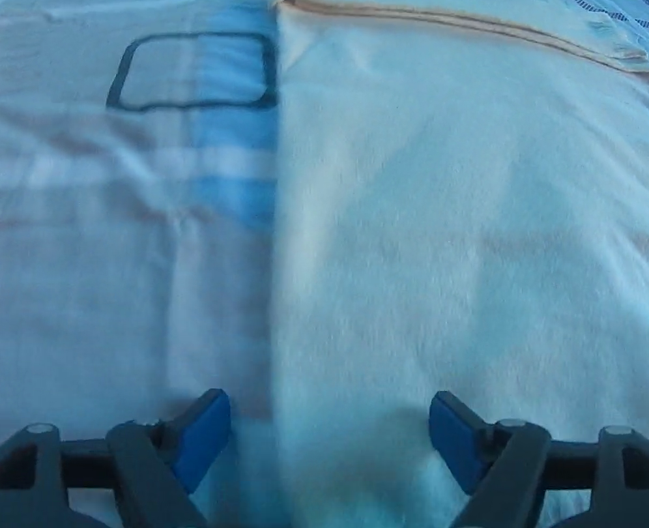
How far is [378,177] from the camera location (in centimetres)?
22.9

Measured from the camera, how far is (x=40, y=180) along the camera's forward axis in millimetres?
214

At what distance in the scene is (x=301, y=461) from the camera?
0.467 feet

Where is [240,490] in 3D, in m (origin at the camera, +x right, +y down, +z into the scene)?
(-0.026, 0.069, 0.136)

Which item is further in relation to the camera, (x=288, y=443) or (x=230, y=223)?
(x=230, y=223)

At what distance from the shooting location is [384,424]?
0.499 ft

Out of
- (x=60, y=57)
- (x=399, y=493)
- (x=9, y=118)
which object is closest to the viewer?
(x=399, y=493)

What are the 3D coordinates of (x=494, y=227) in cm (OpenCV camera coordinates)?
(7.9, -1.8, 21.7)

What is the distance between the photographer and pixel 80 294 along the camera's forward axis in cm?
17.6

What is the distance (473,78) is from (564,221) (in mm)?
140

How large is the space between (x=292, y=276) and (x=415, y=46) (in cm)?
23.5

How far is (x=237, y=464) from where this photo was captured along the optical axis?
141 millimetres

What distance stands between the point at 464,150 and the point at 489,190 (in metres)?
0.032

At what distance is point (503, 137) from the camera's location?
267 mm

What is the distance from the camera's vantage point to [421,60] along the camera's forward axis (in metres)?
0.318

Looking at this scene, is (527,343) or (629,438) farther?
(527,343)

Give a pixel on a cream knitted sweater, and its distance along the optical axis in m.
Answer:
(475,209), 0.223 m

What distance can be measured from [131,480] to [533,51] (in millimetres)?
422
